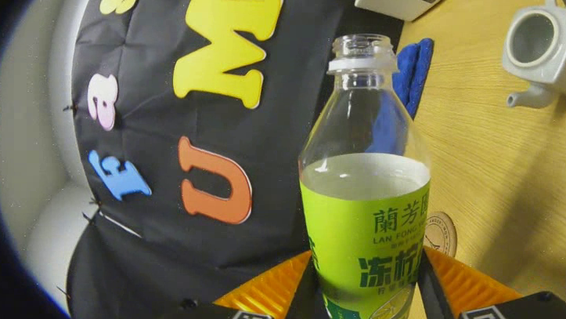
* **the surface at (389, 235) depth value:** 3.3 inches.
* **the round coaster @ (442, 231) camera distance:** 9.0 inches.
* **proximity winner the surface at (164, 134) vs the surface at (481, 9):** The surface at (481, 9).
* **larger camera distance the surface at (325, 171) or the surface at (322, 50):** The surface at (322, 50).
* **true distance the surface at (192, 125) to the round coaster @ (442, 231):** 26.7 inches.
